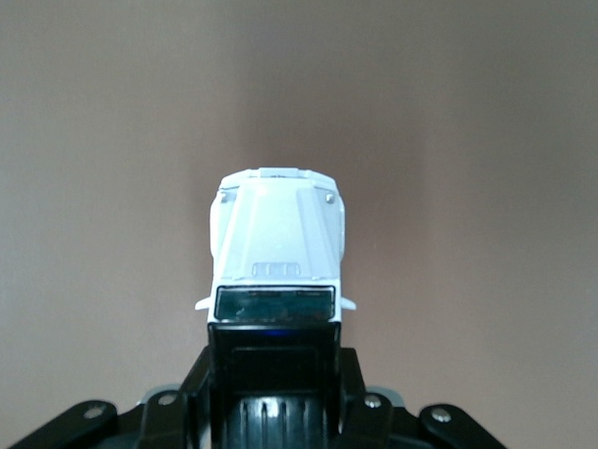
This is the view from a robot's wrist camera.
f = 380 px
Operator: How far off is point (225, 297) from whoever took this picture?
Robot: It's about 13.3 cm away.
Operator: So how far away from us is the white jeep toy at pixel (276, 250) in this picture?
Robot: Maybe 13.9 cm.
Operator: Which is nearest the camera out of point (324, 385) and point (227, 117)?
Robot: Point (324, 385), by the look of it.
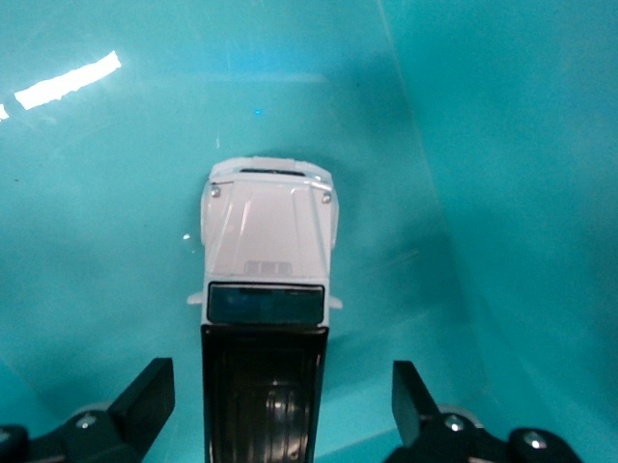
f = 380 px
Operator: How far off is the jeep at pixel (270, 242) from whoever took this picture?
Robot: It's about 13.2 cm away.
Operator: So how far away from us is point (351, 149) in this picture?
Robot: Maybe 16.3 cm.
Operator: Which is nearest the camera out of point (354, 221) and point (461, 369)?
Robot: Point (354, 221), by the look of it.
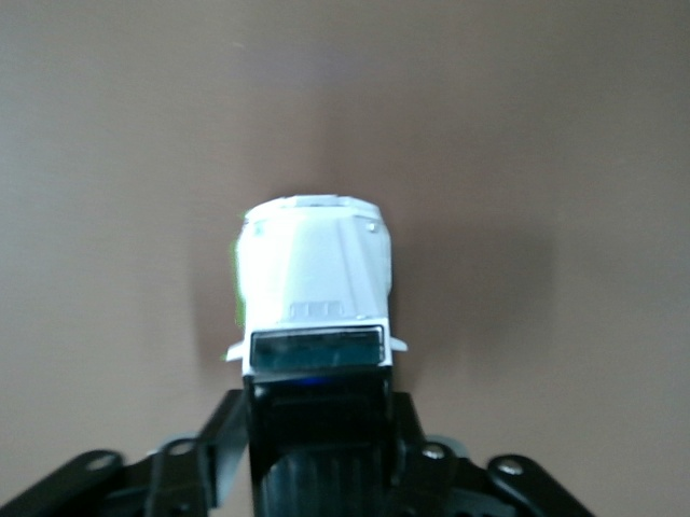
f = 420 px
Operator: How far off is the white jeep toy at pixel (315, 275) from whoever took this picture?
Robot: It's about 13.5 cm away.
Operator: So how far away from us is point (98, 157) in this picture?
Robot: Maybe 16.0 cm.
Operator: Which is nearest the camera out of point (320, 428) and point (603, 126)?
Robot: Point (320, 428), by the look of it.
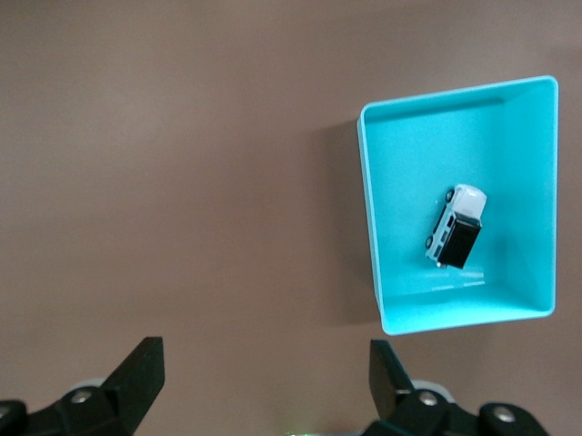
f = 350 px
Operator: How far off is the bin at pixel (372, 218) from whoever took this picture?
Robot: It's about 48.2 cm away.
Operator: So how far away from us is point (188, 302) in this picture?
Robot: Maybe 61.0 cm.
